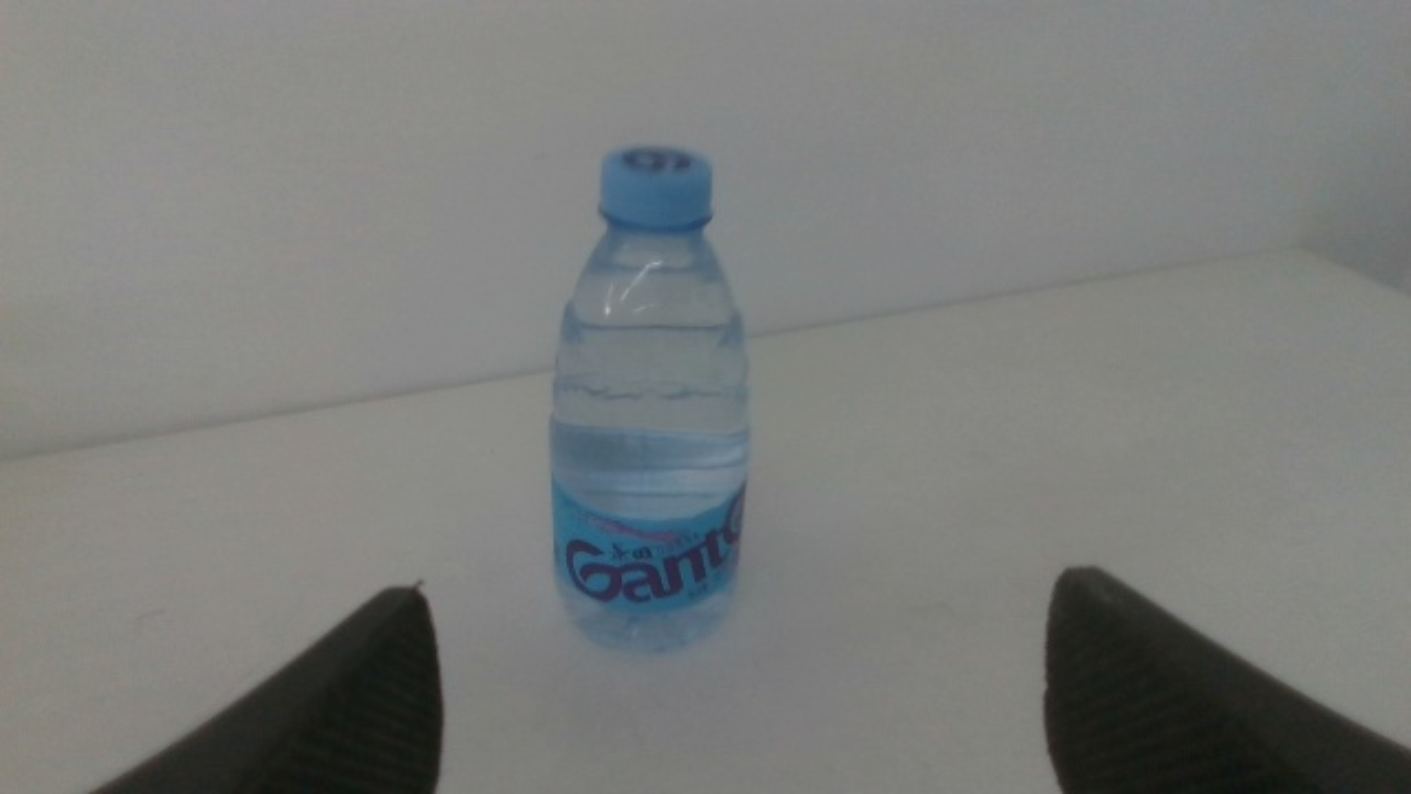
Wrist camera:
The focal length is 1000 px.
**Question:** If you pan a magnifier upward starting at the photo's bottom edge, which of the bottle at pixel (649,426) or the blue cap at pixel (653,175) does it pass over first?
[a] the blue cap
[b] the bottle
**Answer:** [b] the bottle

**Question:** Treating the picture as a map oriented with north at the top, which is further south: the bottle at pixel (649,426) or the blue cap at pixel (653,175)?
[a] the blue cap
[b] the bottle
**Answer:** [b] the bottle

